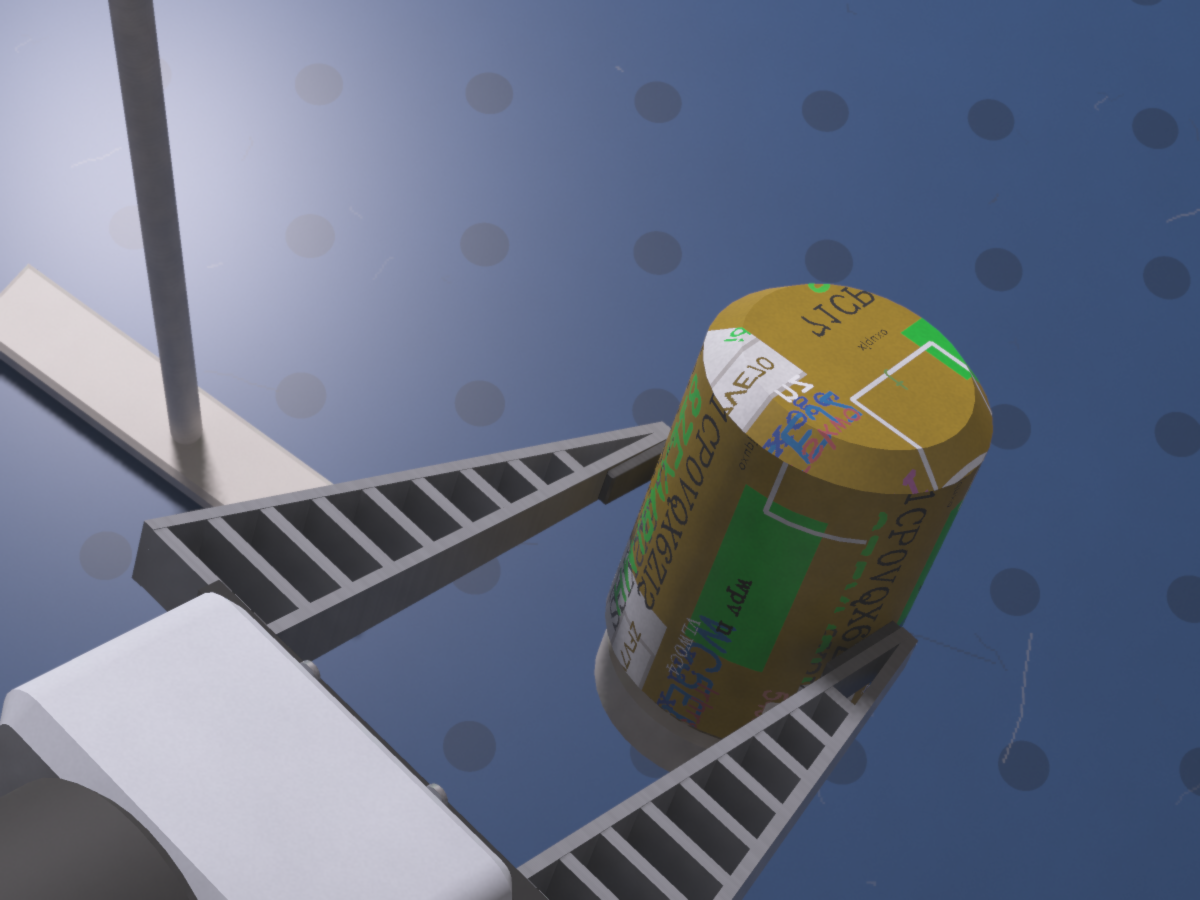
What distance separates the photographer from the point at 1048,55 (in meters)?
1.004

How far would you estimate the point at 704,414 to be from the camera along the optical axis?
546 millimetres

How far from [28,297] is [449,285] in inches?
5.55

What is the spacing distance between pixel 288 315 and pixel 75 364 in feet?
0.243

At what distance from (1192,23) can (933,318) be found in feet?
0.526

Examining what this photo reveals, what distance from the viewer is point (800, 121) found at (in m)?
0.984

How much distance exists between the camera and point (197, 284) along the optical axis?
36.98 inches

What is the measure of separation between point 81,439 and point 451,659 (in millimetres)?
143

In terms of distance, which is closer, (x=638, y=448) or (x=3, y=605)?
(x=638, y=448)

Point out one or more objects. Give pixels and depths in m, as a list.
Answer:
- jar (785,511): 0.539 m

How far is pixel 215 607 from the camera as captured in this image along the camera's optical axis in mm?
497

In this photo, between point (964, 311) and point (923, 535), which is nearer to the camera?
point (923, 535)

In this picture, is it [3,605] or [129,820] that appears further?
[3,605]

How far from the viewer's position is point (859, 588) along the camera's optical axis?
1.811 feet

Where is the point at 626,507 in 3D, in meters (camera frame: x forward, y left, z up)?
(0.921, -0.009, -0.019)

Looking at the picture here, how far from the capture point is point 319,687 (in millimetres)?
491

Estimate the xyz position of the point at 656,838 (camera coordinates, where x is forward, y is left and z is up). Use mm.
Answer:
(510, -10, -71)

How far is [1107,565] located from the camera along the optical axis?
3.043 feet
